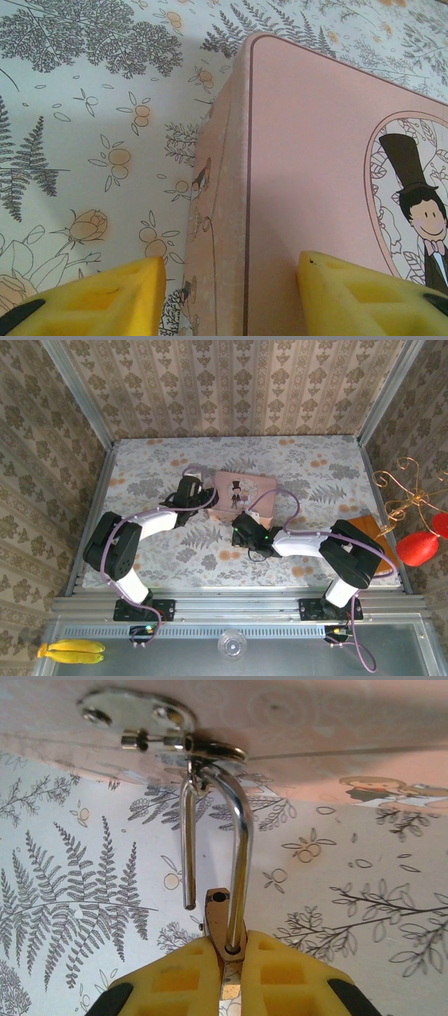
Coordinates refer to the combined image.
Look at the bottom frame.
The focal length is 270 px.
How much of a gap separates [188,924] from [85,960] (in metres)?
0.072

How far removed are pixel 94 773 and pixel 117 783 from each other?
0.057 feet

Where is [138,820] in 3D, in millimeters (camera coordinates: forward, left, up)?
(142, 45, 14)

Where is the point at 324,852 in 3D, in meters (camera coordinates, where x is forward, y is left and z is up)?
(0.103, -0.037, -0.002)

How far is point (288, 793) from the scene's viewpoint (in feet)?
0.334

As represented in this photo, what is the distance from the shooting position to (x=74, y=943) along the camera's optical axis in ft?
0.514

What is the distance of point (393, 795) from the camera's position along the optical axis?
0.081 m

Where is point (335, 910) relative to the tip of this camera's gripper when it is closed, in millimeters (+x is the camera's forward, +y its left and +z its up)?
(6, -39, 13)

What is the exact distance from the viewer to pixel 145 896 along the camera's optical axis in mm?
137

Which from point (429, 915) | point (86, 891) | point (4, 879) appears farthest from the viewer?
point (4, 879)

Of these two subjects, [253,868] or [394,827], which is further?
[253,868]

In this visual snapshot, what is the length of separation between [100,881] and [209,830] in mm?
73

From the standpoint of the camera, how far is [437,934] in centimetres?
8.6

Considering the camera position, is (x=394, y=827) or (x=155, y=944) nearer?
(x=394, y=827)

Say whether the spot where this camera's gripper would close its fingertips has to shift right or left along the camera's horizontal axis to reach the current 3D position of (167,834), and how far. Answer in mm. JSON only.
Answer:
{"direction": "left", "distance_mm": 30}

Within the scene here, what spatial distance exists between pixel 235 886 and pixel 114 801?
0.103 meters

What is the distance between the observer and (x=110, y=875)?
14.8 cm

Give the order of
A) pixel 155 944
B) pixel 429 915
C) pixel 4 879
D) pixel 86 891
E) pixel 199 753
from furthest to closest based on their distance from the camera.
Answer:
1. pixel 4 879
2. pixel 86 891
3. pixel 155 944
4. pixel 429 915
5. pixel 199 753

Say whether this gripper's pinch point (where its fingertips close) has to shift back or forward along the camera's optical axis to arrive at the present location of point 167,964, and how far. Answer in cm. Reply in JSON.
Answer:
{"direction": "back", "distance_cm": 2.2}

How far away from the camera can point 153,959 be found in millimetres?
132

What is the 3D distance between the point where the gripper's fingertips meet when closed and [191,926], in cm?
3.6

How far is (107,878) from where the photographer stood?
149mm

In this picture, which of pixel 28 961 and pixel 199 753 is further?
pixel 28 961

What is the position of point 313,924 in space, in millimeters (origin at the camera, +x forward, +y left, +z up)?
(102, -33, -29)

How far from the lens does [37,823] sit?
179mm

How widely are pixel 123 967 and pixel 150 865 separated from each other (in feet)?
0.180

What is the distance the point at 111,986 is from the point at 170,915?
68 mm
